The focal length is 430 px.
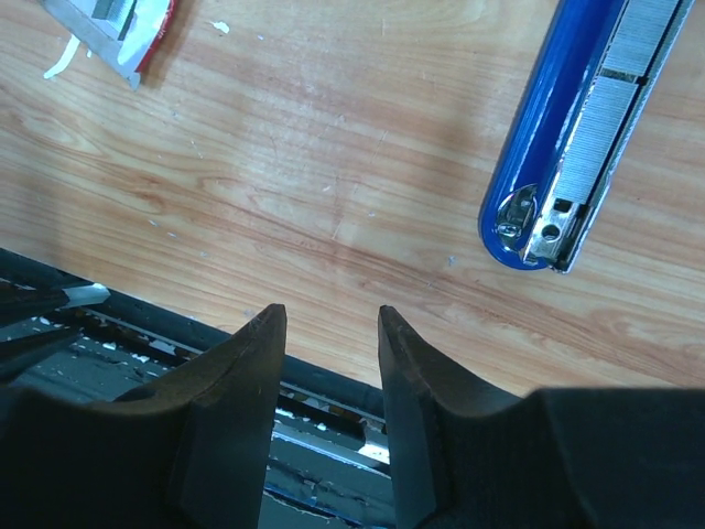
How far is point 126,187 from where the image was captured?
198mm

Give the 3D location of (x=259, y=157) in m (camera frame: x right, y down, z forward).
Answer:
(-0.037, -0.044, 0.179)

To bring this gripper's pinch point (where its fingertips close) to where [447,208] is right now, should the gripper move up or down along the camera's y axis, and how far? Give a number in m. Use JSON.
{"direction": "up", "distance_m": 0.041}

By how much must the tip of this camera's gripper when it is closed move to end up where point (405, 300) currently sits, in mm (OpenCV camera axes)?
(32, -2, 42)

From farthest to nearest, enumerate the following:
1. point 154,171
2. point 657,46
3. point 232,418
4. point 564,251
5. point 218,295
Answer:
point 218,295, point 154,171, point 564,251, point 657,46, point 232,418

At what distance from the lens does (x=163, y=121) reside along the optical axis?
0.18 metres

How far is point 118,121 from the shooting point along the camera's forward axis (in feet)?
0.61

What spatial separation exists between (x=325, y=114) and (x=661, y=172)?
0.405 feet

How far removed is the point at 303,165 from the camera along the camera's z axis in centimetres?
17.6

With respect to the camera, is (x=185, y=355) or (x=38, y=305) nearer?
(x=38, y=305)

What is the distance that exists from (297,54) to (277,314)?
97 millimetres

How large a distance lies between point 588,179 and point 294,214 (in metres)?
0.11

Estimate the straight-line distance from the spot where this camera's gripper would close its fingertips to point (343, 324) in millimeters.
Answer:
56

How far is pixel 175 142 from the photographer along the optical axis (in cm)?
18.4

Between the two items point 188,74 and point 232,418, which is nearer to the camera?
point 232,418

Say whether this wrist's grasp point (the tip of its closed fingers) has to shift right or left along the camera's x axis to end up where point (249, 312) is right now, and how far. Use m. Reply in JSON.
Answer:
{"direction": "left", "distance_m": 0.043}

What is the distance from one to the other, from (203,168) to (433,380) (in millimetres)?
144

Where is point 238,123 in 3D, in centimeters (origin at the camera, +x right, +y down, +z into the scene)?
(-4.5, -5.6, 17.5)

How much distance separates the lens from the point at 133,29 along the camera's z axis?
6.14 inches

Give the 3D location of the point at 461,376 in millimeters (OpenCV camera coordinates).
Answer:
(23, 23, 87)

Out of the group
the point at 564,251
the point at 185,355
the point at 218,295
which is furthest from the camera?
the point at 185,355

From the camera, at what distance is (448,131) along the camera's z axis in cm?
15.9

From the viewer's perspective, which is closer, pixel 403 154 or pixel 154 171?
pixel 403 154

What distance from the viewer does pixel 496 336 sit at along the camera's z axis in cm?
19.0

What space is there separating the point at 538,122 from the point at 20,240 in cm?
25.4

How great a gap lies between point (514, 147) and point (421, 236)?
0.163ft

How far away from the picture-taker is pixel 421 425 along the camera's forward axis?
66 millimetres
